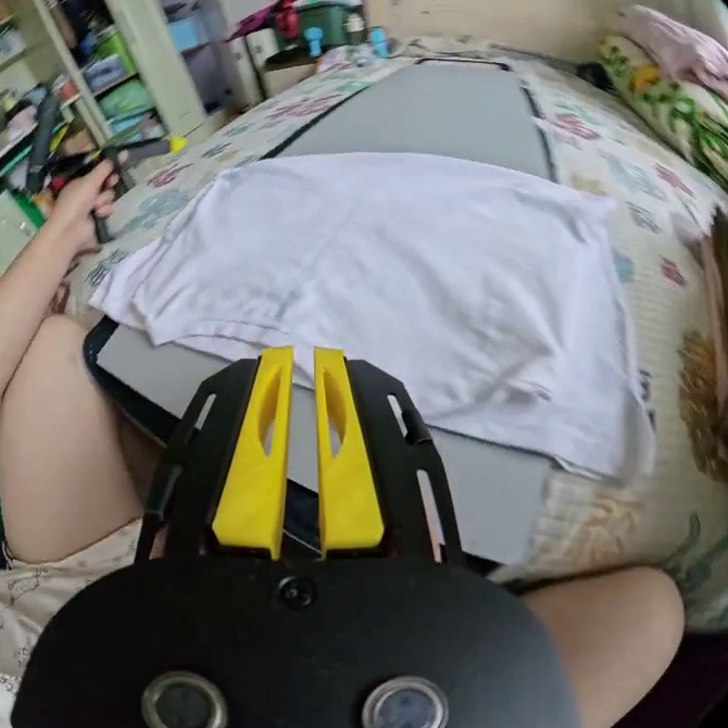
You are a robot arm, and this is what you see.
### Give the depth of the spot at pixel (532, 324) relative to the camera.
I'd estimate 266 millimetres.

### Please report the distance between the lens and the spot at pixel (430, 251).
Looks like 321 millimetres.

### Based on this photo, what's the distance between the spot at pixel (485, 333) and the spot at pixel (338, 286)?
It comes to 149 millimetres.

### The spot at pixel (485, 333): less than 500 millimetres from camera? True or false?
True.

